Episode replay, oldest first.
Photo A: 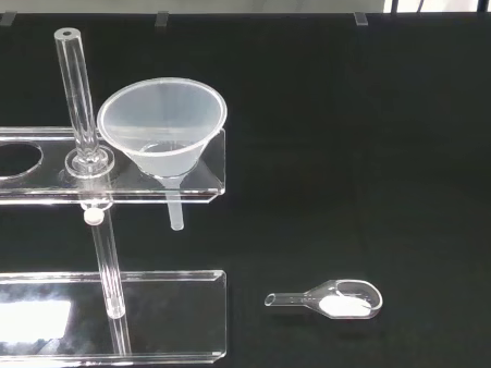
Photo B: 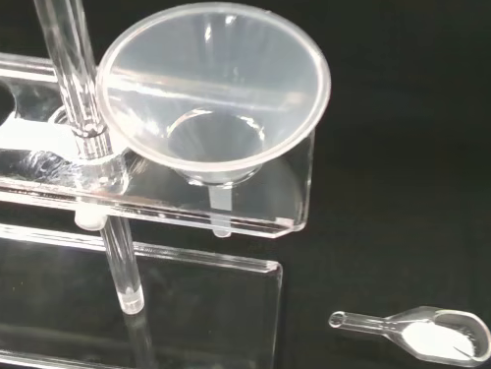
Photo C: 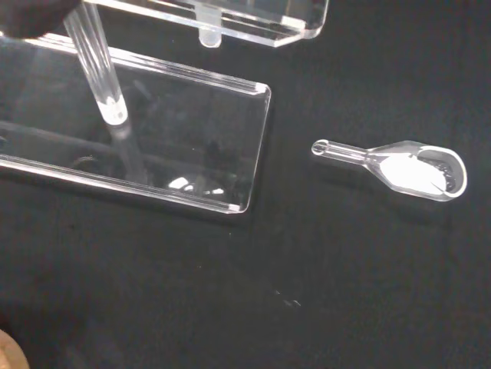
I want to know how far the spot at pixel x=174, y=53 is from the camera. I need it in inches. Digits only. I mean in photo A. 37.4
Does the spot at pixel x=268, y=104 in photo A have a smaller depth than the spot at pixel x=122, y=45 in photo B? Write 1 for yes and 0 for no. 0
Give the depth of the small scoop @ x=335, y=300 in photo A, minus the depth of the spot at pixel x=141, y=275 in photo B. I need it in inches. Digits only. 7.3
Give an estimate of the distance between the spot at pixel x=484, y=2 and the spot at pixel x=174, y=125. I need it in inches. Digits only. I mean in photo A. 40.0
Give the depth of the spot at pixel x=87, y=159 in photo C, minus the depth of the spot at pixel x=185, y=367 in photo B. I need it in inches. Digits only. -3.2
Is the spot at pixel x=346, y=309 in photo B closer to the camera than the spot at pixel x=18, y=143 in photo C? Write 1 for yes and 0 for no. 0
